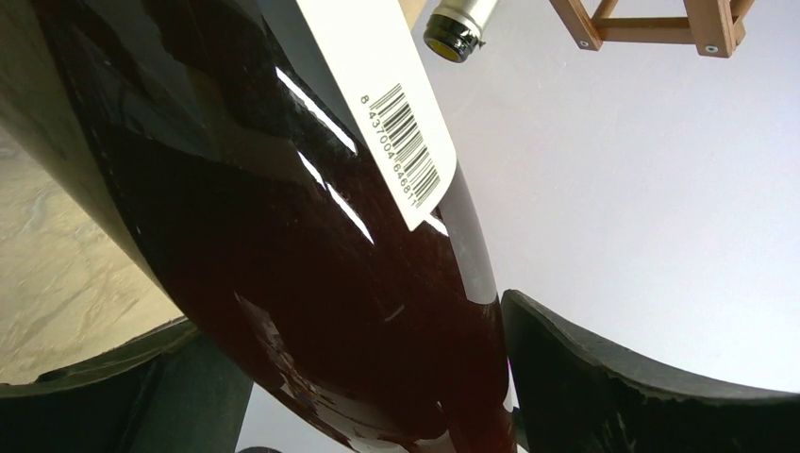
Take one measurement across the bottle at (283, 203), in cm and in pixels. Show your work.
Actual span ≈ 4.7 cm
Edge pixels: (183, 310), (353, 130)
Span in pixels = √((353 − 183)² + (310 − 130)²) = 248 px
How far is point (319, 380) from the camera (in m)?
0.09
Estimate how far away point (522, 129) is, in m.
0.47
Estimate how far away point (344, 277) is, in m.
0.08
